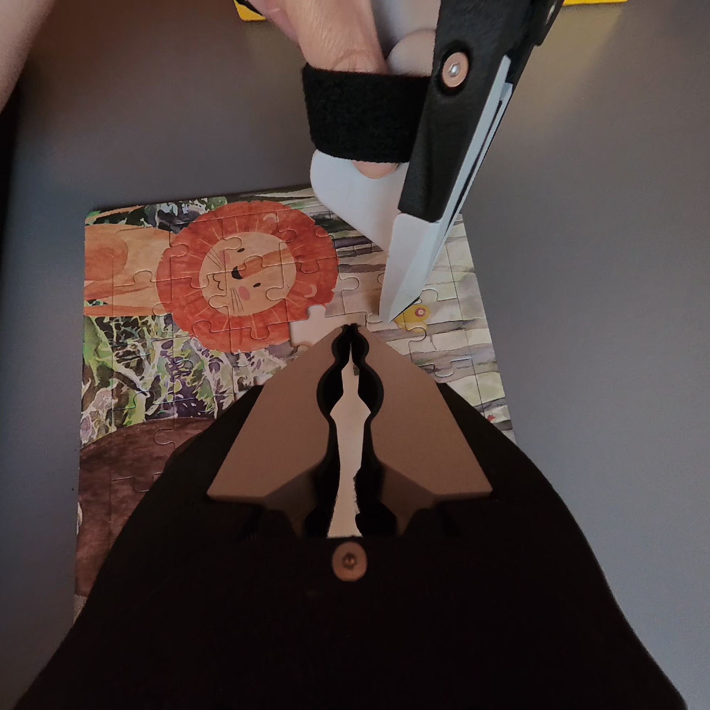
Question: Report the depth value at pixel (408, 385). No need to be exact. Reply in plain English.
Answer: Pixel (408, 385) has a depth from the camera of 10 cm.

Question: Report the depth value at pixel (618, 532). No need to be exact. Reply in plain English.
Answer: Pixel (618, 532) has a depth from the camera of 14 cm.

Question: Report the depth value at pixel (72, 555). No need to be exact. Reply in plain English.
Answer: Pixel (72, 555) has a depth from the camera of 14 cm.

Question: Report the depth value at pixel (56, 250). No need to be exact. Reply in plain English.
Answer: Pixel (56, 250) has a depth from the camera of 17 cm.

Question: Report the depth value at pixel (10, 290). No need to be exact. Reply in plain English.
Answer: Pixel (10, 290) has a depth from the camera of 17 cm.

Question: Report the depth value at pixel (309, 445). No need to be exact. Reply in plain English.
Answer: Pixel (309, 445) has a depth from the camera of 8 cm.

